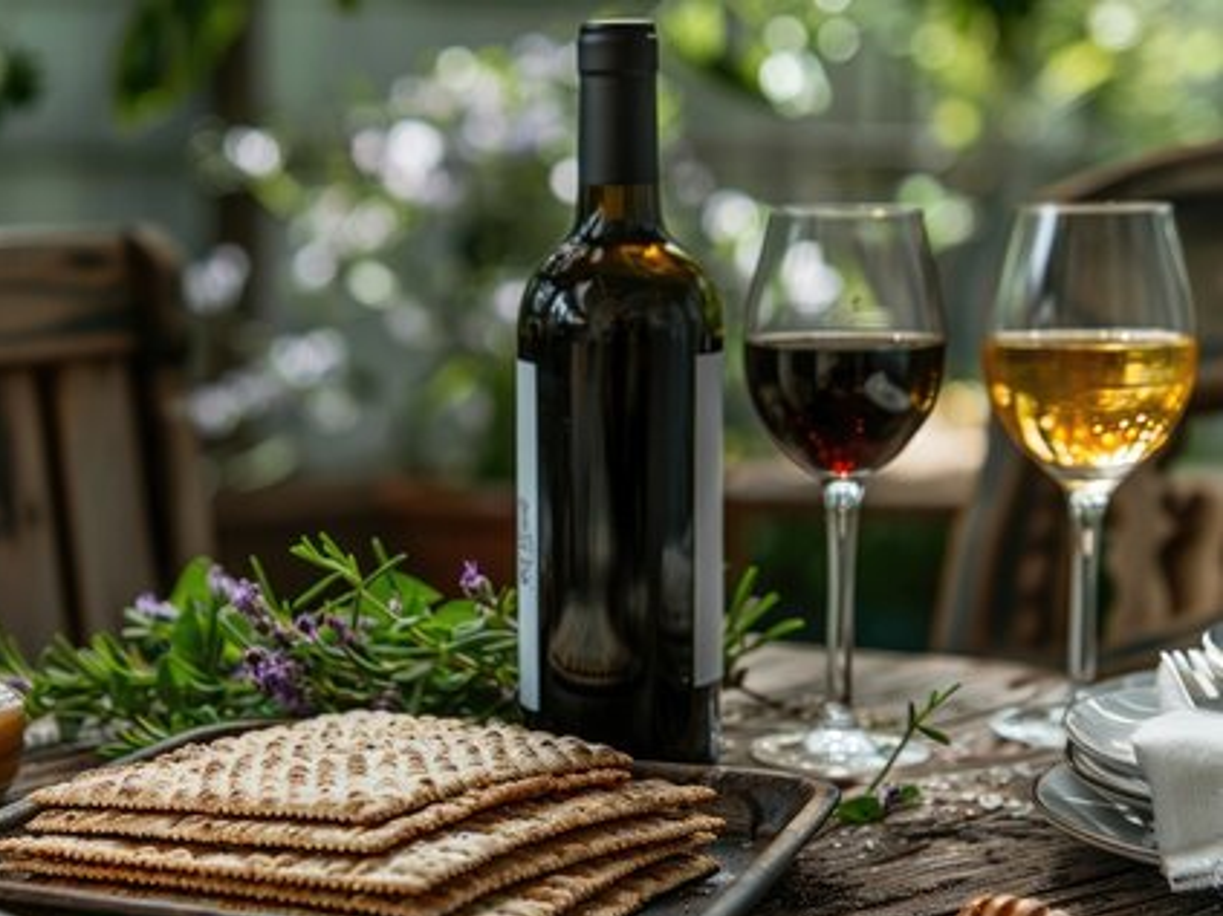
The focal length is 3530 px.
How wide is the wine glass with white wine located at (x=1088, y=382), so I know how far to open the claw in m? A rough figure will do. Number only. 0.1
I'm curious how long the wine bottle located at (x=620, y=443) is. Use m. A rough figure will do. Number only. 0.3
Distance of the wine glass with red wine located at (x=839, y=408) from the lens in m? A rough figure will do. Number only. 1.5
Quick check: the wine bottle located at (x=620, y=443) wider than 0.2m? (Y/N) N
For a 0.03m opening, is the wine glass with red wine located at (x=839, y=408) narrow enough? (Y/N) N
